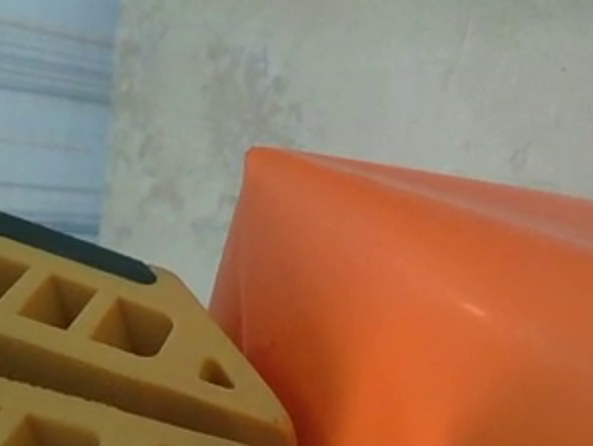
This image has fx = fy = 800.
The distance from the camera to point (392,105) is 34.7 cm.
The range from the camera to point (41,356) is 11.5 cm.
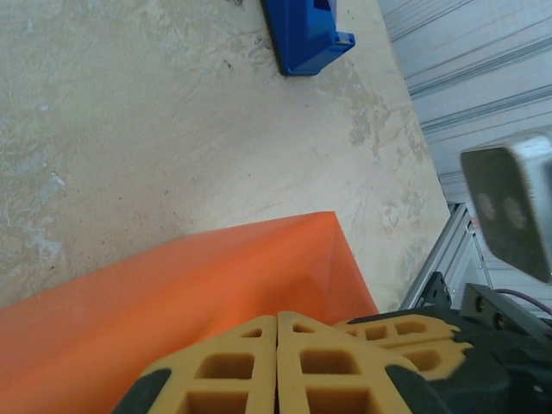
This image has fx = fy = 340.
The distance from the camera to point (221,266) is 12.4 cm.
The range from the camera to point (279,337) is 7.5 cm.
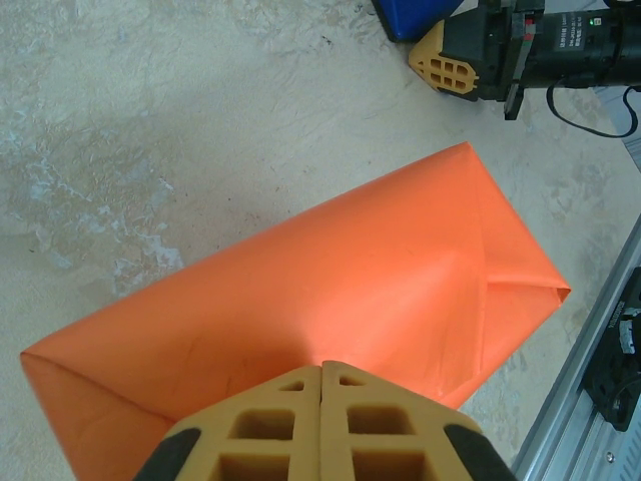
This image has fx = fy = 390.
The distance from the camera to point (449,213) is 12.2 cm.
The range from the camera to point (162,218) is 23.2 cm.
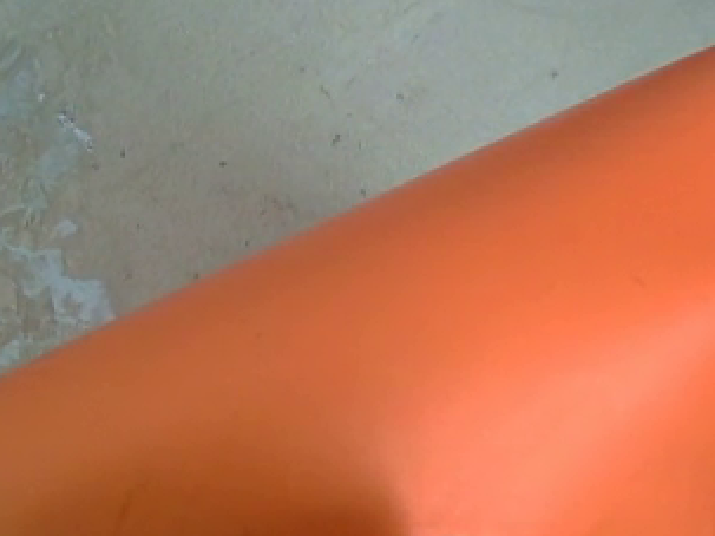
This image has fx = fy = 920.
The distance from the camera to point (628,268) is 10.9 cm.
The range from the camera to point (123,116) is 24.8 cm.
